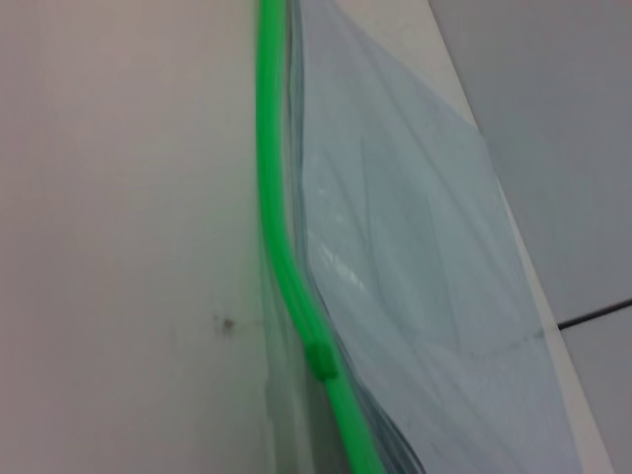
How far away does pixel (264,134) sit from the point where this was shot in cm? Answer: around 24.0cm
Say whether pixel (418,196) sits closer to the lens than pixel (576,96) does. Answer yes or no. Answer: yes
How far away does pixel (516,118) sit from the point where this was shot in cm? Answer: around 45.9cm
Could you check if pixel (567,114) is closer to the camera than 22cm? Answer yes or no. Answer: no
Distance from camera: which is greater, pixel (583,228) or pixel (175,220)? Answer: pixel (583,228)
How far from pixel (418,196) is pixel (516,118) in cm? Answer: around 17.5cm
